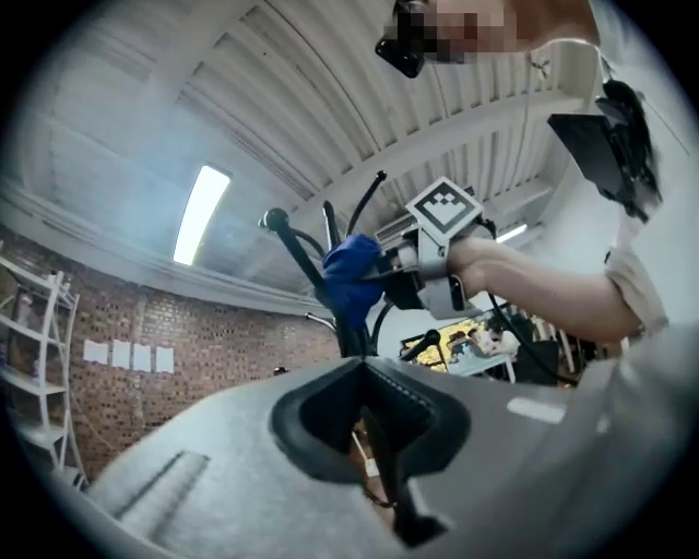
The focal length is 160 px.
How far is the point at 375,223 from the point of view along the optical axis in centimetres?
214.2

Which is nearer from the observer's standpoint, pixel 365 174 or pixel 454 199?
pixel 454 199

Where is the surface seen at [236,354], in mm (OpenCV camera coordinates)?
(-1622, 1056, 1870)

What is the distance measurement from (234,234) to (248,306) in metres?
1.178

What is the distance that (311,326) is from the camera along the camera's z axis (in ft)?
11.140

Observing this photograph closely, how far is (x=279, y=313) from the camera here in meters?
2.824

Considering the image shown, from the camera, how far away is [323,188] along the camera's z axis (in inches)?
59.77

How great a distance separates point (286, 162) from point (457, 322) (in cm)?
431.2

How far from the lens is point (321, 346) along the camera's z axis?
3.381m

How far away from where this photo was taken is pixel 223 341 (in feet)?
5.873

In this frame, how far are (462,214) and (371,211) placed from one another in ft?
6.415

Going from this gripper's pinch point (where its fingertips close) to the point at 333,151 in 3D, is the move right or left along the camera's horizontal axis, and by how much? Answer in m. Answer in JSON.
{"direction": "left", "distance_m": 0.183}

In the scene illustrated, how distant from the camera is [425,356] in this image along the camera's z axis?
3374 mm

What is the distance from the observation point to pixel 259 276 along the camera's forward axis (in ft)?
8.470

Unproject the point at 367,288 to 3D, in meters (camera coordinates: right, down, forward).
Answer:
(0.017, 0.013, 0.204)

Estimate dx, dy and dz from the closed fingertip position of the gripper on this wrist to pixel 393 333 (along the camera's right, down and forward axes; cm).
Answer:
(100.9, 137.3, 392.0)

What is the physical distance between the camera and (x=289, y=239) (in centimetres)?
13.8

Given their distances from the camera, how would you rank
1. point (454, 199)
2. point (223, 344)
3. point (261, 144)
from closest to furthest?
point (454, 199), point (261, 144), point (223, 344)

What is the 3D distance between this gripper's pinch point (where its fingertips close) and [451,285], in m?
0.115

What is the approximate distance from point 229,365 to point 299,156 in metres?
2.548

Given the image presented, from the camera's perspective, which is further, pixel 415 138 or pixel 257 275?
pixel 257 275

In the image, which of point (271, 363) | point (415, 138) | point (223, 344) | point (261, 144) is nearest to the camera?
point (261, 144)

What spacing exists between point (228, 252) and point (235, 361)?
1494 millimetres

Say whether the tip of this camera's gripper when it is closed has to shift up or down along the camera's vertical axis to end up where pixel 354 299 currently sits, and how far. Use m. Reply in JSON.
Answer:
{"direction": "up", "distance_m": 0.026}

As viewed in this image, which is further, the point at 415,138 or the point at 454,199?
the point at 415,138

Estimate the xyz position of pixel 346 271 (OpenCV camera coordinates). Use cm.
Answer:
(-0.9, -0.8, 19.5)

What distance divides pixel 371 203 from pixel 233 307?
2422mm
